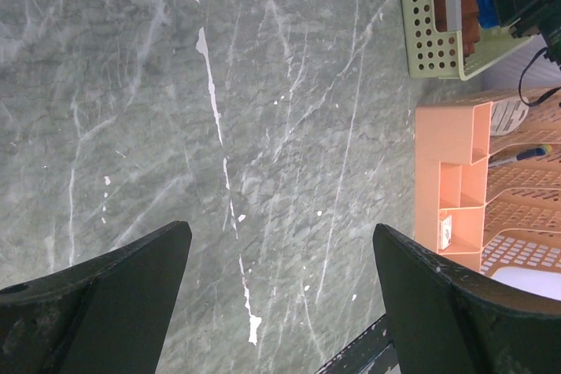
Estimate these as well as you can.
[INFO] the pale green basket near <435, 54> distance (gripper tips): 41.6 cm
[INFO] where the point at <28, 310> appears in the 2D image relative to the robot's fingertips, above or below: below
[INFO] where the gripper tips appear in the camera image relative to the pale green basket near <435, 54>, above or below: below
